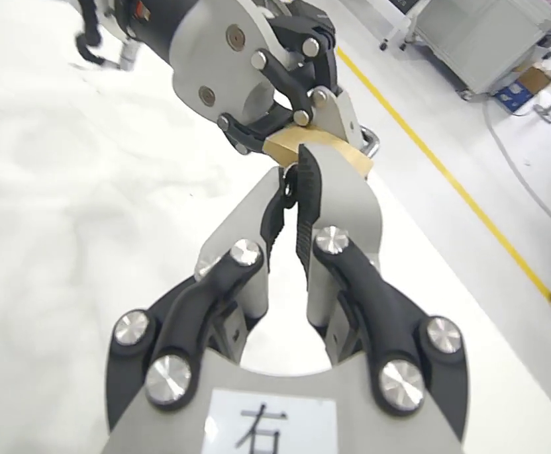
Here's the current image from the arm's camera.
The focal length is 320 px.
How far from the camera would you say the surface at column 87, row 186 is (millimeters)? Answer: Approximately 329 millimeters.
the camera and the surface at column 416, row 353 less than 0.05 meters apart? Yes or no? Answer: No.
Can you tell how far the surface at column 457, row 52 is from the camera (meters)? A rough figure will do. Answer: Close to 2.72 meters.
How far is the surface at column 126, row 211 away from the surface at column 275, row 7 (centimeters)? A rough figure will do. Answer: My estimate is 26 centimeters.
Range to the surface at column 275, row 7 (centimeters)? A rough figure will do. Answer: Its depth is about 15 centimeters.
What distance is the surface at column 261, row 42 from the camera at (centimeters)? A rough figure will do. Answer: The depth is 14 centimeters.
